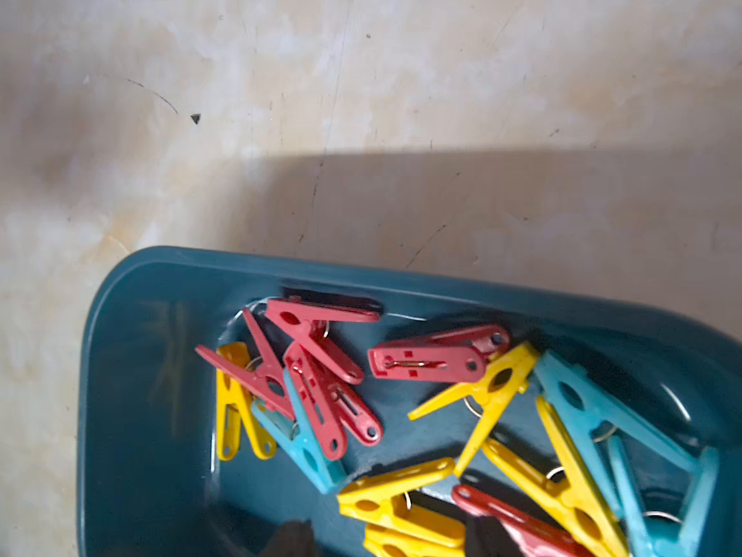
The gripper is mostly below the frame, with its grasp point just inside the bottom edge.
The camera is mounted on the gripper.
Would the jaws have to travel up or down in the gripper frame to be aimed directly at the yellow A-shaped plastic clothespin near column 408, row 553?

You'd move down.

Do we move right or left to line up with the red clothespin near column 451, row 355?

My answer: right.

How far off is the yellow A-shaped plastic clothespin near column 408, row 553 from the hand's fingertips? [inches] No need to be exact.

approx 4 in

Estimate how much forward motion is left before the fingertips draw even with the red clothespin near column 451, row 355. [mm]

The red clothespin near column 451, row 355 is 76 mm ahead.

